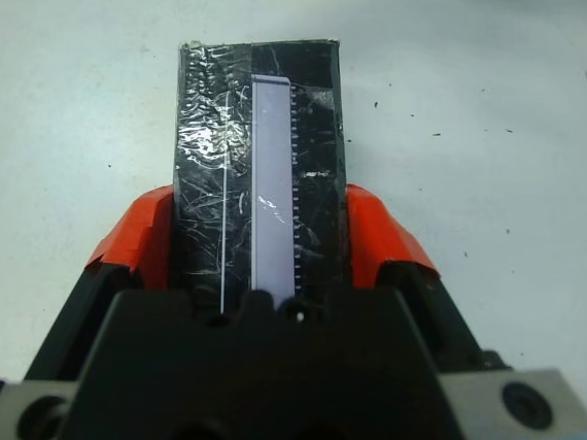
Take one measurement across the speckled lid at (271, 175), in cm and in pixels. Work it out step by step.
True size ≈ 6.1 cm
Endpoints: (174, 178), (344, 173)
Size in the image = sqrt((344 - 174)^2 + (178 - 173)^2) = 170 px
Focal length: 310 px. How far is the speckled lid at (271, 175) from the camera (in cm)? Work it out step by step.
Distance = focal length * true size / size in the image = 310 * 6.1 / 170 = 11.1 cm
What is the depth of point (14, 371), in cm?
13.8
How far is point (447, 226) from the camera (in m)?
0.16
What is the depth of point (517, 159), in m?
0.16
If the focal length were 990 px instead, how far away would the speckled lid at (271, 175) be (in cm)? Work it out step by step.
Distance = focal length * true size / size in the image = 990 * 6.1 / 170 = 35.5 cm
